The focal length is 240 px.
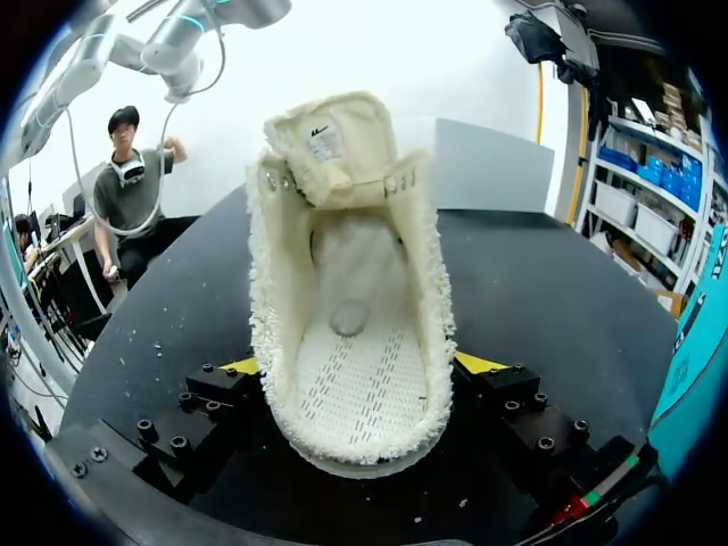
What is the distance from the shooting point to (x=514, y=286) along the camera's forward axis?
183 millimetres

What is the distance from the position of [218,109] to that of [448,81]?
149.9cm

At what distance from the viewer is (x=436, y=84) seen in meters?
1.182

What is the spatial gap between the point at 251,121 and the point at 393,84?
901 mm

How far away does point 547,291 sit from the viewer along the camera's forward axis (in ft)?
0.571

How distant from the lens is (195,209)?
4.377 ft

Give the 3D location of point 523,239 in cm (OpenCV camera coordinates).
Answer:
(21.3, -4.2, 27.2)

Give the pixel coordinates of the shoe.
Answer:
[353, 341]

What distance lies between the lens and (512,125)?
1284 mm

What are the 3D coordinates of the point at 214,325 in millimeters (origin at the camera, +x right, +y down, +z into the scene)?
(-105, 38, 139)

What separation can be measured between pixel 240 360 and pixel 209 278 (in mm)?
110

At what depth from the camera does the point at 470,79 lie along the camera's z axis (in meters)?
1.151

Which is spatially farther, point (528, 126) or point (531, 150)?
point (528, 126)

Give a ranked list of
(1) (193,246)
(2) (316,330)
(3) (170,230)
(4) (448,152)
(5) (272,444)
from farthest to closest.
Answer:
(3) (170,230), (4) (448,152), (1) (193,246), (2) (316,330), (5) (272,444)

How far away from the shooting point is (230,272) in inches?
7.73

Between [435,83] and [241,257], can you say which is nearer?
[241,257]

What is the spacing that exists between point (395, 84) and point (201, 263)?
154.5 centimetres

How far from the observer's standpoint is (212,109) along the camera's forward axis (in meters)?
1.017
